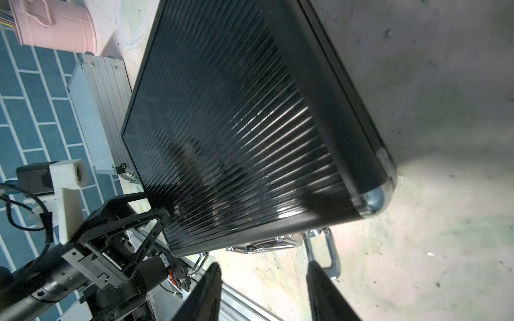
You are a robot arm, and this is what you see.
Q1. Compute the x-y correction (end-effector frame, no approach) needed to point the gripper at the black case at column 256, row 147.
A1. left 0.1 inches, up 1.6 inches

Q2. How much more forward travel do the fingers need to be level with the black case?
A2. approx. 2.1 inches

